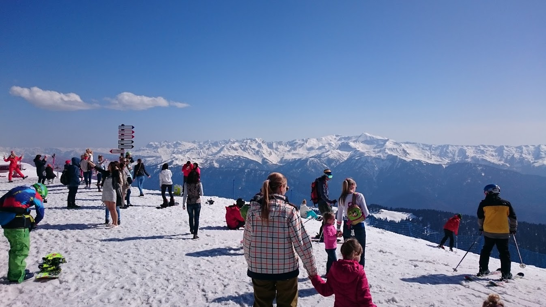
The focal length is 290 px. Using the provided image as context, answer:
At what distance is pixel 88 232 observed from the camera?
34.8 ft

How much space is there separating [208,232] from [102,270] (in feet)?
15.3

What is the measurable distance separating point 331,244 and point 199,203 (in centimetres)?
528

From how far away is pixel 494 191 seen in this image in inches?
294

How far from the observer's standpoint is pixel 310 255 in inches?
155

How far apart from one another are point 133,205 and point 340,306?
14.7 meters

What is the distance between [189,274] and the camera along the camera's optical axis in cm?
729

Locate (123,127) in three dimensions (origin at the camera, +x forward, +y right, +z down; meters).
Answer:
(19.16, -9.80, -1.70)

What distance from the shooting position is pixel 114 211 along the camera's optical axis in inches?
436

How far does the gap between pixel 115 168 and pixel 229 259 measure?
18.6 feet

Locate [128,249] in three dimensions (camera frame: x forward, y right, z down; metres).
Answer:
(8.98, -4.44, 2.93)

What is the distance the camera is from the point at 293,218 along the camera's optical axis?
12.9 feet

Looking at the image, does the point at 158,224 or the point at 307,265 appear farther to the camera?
the point at 158,224

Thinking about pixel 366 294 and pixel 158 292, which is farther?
pixel 158 292

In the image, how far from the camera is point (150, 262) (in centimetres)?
799

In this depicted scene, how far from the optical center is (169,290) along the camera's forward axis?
249 inches

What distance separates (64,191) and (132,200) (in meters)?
4.96

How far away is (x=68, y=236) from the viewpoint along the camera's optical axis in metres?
10.0

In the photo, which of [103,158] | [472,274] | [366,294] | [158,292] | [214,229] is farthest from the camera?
[103,158]

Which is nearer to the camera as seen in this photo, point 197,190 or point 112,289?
point 112,289

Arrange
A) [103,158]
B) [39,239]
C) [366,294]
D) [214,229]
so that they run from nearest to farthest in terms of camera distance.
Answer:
[366,294]
[39,239]
[214,229]
[103,158]

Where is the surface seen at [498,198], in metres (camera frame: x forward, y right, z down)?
(7.45, 5.74, 1.16)

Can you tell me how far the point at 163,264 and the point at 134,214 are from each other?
6893mm
